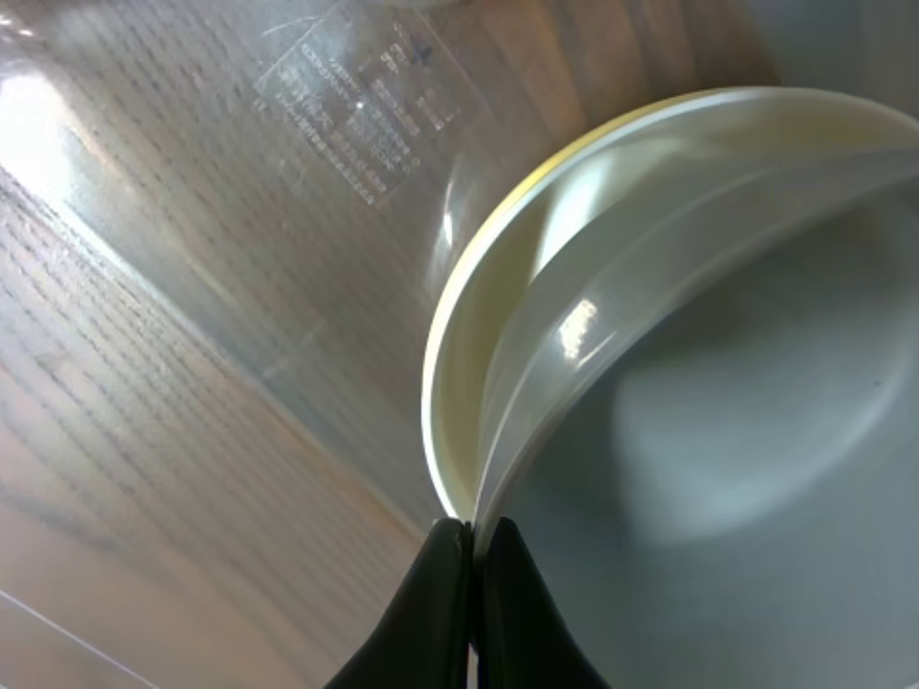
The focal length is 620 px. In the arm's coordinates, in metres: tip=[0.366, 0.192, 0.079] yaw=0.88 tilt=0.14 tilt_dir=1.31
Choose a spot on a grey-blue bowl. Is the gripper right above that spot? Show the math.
Grey-blue bowl: pixel (782, 383)
Spot straight below the gripper: (431, 359)
Offset right in the image ≈ 0.083 m
Offset up in the image ≈ 0.004 m
Image right, in the arm's axes = (cos(yaw), sin(yaw)) = (cos(0.88), sin(0.88)) = (0.637, 0.771)
Image up, in the arm's axes = (-sin(yaw), cos(yaw)) = (-0.771, 0.637)
Move = offset right × image right + offset up × image up = 0.083 × (0.637, 0.771) + 0.004 × (-0.771, 0.637) = (0.050, 0.067) m
New position = tip + move = (0.366, 0.192) + (0.050, 0.067) = (0.416, 0.259) m
Distance to move = √(0.050² + 0.067²) = 0.084 m
Lined up (within 0.02 m)? 0.084 ≥ 0.02, so no
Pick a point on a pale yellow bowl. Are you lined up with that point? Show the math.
Pale yellow bowl: pixel (494, 305)
Spot straight below the gripper: (431, 359)
Offset right in the image ≈ 0.017 m
Offset up in the image ≈ 0.015 m
Image right, in the arm's axes = (cos(yaw), sin(yaw)) = (cos(0.88), sin(0.88)) = (0.637, 0.771)
Image up, in the arm's axes = (-sin(yaw), cos(yaw)) = (-0.771, 0.637)
Move = offset right × image right + offset up × image up = 0.017 × (0.637, 0.771) + 0.015 × (-0.771, 0.637) = (-0.001, 0.023) m
New position = tip + move = (0.366, 0.192) + (-0.001, 0.023) = (0.365, 0.215) m
Distance to move = √((-0.001)² + 0.023²) = 0.023 m
Lined up (within 0.02 m)? 0.023 ≥ 0.02, so no
